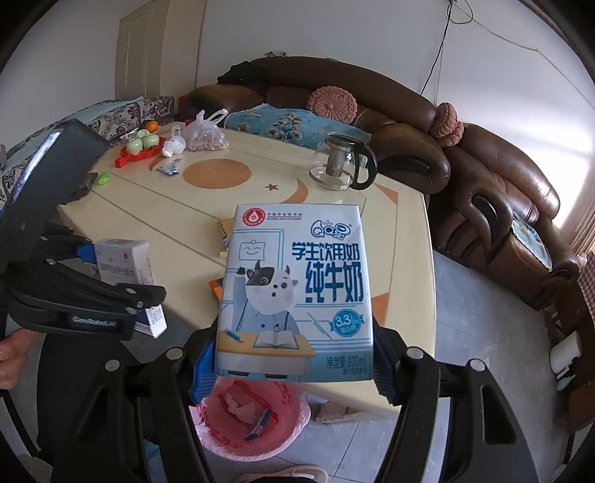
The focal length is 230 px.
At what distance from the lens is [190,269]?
1.203 ft

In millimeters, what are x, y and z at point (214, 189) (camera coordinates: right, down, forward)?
(-206, -158, 546)

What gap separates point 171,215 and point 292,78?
168.6 cm

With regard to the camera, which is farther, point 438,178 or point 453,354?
point 438,178

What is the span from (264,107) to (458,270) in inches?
70.83

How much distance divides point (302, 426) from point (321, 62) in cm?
214.2

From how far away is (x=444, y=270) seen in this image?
1.184 metres

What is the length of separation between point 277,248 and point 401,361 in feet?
0.228

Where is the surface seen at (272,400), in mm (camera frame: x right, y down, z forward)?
(-61, 417, 538)

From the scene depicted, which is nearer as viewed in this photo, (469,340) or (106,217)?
(106,217)

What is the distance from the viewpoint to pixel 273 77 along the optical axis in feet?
4.981

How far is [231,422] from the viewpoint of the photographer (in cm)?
50.2

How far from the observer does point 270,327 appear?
0.086 m

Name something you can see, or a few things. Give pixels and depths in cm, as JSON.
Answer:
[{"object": "pink-lined trash bin", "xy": [257, 419], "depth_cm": 52.7}, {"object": "blue-and-white milk carton", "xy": [297, 290], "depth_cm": 9.2}]

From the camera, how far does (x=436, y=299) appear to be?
3.326ft

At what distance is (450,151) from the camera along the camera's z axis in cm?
127.7

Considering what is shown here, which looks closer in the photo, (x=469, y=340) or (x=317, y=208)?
(x=317, y=208)

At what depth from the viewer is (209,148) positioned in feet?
2.350
